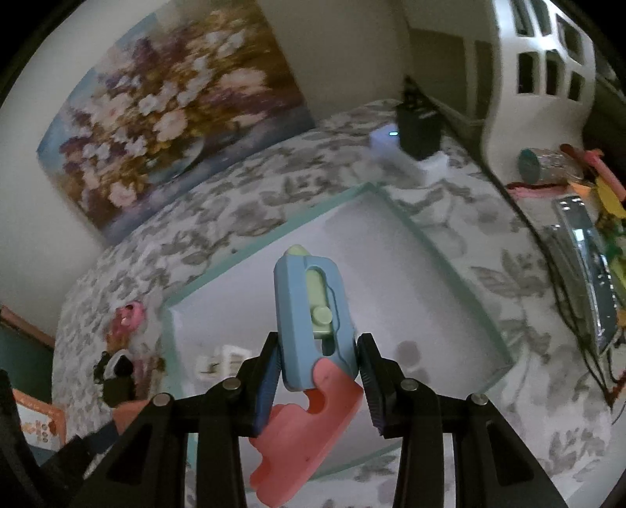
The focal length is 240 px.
<question>How far are the tray at (270, 238) and the surface at (328, 358) from each other (inches)?</question>
<answer>About 7.1 inches apart.</answer>
<question>I want the one farther from the camera, the flower painting at (164, 117) or the coral handle at (312, 426).</question>
<answer>I think the flower painting.</answer>
<question>Which of the surface at (351, 449) and the tray at (270, 238) is at the front, depth-wise?</question>
<answer>the surface at (351, 449)</answer>
<question>depth of the surface at (224, 298)
[inches]</question>
<answer>The surface at (224, 298) sits about 10.5 inches away.</answer>
